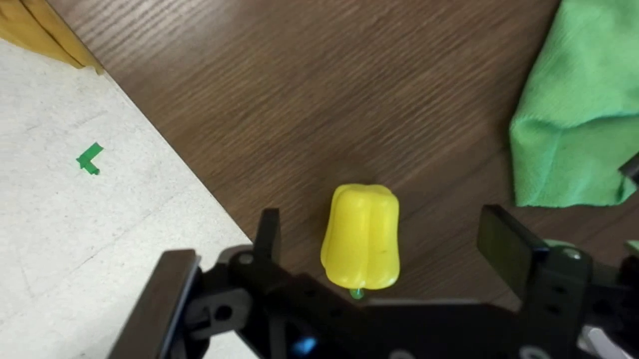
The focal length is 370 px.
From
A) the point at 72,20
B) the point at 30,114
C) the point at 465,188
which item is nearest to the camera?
the point at 72,20

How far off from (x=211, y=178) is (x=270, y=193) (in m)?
0.04

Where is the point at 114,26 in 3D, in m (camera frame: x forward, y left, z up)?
(0.197, 0.110, 0.083)

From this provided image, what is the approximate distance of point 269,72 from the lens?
0.698 feet

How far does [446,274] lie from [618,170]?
14.0 centimetres

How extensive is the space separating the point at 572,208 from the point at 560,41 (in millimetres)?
126

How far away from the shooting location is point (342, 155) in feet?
0.77

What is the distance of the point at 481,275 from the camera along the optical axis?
10.96 inches

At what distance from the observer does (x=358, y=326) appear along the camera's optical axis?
0.08 m

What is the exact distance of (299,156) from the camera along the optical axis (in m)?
0.23

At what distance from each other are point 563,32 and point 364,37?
0.367 ft

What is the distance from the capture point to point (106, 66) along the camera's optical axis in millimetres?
202

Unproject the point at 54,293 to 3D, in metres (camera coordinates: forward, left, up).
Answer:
(0.980, 0.708, -0.304)

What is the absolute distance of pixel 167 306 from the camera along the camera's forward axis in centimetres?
9.1

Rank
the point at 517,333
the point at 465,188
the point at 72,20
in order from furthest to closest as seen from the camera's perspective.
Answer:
the point at 465,188, the point at 72,20, the point at 517,333

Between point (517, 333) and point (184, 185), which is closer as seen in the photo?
point (517, 333)

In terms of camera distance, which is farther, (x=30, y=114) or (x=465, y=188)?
(x=30, y=114)

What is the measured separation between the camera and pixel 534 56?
0.736 feet

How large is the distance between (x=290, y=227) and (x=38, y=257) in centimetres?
100.6

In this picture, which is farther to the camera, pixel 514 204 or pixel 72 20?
pixel 514 204

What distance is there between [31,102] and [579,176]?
1029 millimetres

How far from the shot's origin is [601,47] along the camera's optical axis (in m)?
0.21

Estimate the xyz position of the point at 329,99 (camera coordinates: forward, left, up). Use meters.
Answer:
(0.221, -0.006, 0.049)
